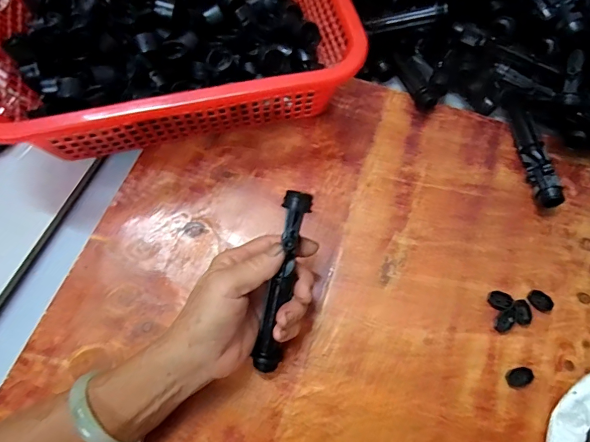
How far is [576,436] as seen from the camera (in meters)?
0.299

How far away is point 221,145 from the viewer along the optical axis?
423 mm

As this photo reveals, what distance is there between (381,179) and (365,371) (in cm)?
18.6

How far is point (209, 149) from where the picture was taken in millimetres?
421

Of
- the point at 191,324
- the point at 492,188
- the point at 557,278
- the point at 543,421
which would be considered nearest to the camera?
the point at 191,324

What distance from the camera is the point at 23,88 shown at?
15.51 inches

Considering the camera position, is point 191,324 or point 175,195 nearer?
point 191,324

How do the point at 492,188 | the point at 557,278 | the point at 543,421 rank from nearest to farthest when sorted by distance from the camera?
the point at 543,421, the point at 557,278, the point at 492,188

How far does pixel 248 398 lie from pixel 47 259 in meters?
0.232

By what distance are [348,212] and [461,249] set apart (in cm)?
11.5

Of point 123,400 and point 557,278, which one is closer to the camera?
point 123,400

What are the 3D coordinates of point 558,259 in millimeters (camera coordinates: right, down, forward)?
(255, 37, 365)

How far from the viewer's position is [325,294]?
356 millimetres

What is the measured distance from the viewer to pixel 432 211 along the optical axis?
15.24 inches

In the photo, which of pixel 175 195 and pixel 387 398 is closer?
pixel 387 398

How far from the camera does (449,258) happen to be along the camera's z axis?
14.48 inches

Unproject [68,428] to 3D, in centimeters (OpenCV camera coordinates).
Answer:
(-14.7, 13.6, 27.1)

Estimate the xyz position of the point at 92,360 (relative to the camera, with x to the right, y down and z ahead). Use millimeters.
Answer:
(-165, 115, 339)

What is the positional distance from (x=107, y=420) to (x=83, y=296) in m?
0.123

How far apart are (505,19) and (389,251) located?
0.889 ft

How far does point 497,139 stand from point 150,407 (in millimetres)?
413

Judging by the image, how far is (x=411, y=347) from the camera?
337 millimetres

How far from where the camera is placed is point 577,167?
405mm
